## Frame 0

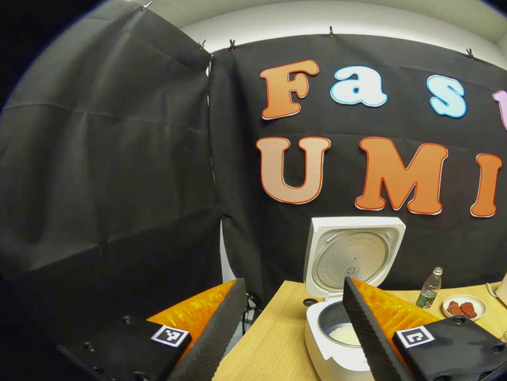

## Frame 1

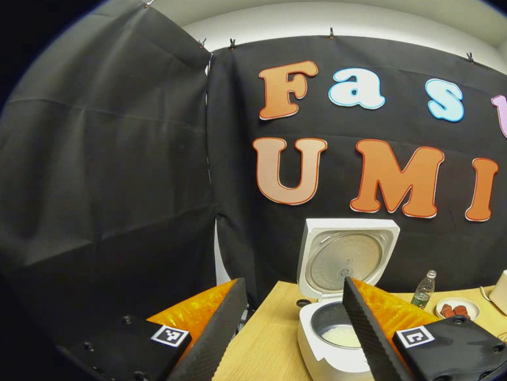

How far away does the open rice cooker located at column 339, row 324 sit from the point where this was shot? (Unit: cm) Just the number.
42.2
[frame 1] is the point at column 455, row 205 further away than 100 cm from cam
No.
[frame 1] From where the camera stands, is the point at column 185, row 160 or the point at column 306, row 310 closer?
point at column 306, row 310
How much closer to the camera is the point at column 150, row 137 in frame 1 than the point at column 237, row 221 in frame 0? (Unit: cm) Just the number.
35.0
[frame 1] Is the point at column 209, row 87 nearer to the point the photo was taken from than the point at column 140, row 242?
No.
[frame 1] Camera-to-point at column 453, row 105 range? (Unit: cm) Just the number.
48.1
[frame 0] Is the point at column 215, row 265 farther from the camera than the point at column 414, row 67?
Yes.
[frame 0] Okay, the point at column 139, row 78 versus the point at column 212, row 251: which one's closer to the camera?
point at column 139, row 78
